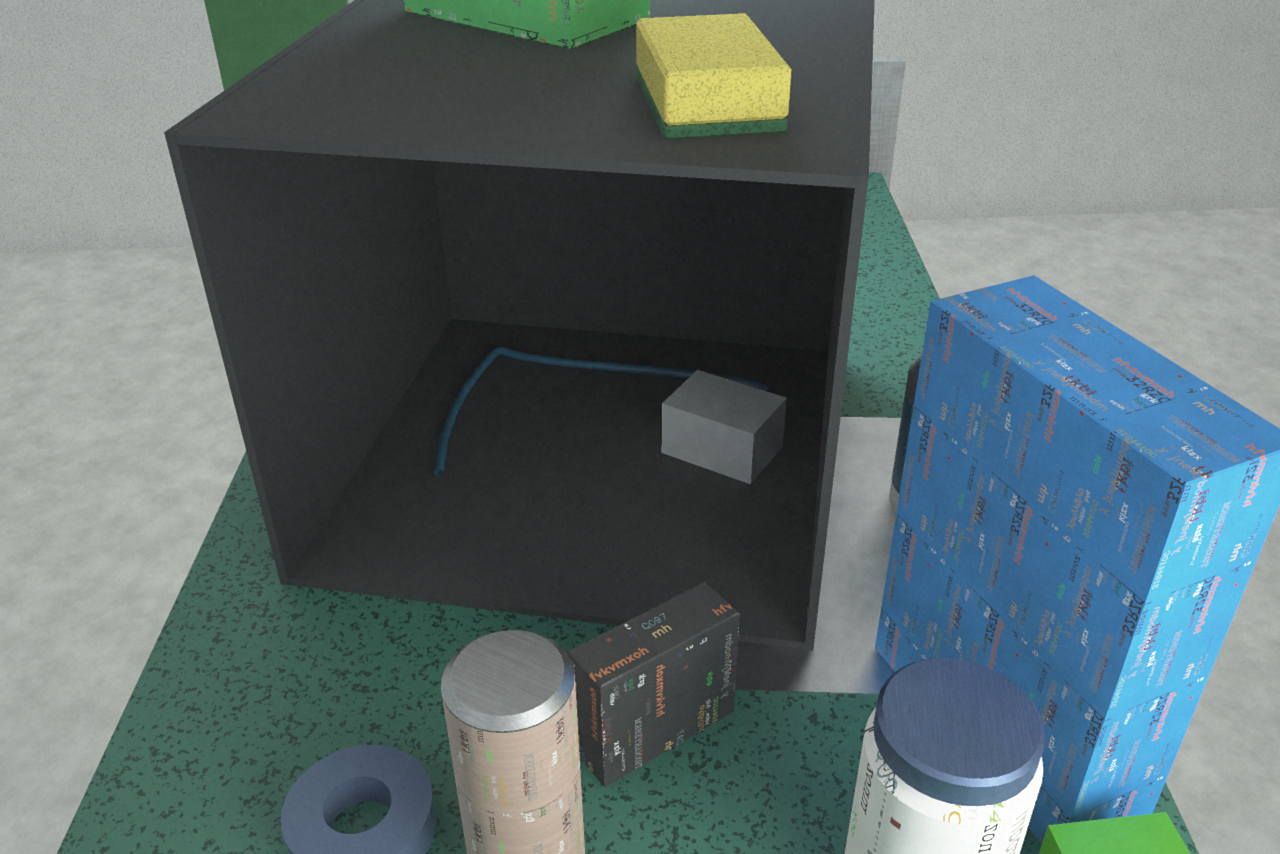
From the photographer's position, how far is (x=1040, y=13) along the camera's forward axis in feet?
9.387

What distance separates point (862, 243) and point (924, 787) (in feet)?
2.387

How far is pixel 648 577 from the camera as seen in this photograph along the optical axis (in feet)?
2.221

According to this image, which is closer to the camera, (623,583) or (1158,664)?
(1158,664)

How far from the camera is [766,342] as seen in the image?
35.20 inches

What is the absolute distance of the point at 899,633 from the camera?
0.606 metres

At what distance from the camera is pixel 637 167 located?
488 millimetres

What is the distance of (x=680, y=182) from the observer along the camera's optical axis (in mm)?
830

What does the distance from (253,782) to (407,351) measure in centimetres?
36.2

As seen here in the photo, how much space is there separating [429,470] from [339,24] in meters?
0.287

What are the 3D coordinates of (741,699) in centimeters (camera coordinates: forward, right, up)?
(60.7, 5.5, -14.7)

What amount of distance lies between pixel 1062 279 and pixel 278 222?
2603mm

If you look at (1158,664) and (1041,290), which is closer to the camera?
(1158,664)

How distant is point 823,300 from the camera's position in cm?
86.4

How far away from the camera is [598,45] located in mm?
626

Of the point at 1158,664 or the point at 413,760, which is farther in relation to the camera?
the point at 413,760

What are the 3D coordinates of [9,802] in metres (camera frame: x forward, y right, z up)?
(1.605, -0.898, -0.535)
